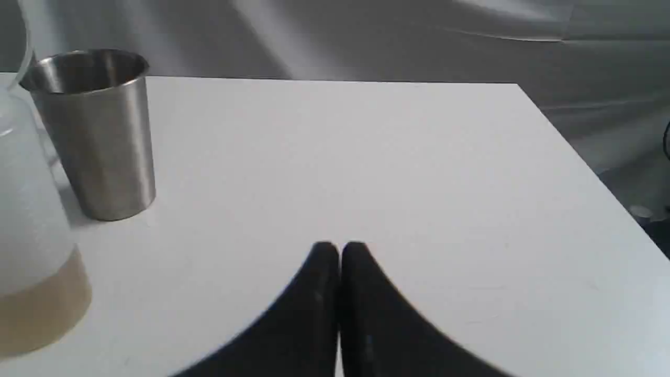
Please estimate how far the bottle seen at column 31, row 236 lies ahead of the gripper tips along its pointing axis.

about 13.0 cm

The cup seen at column 97, row 133: how far in front of the fingers, along the direction the hand points?

about 23.7 cm

Is the bottle seen at column 31, row 236 to the gripper's left or to its right?

left

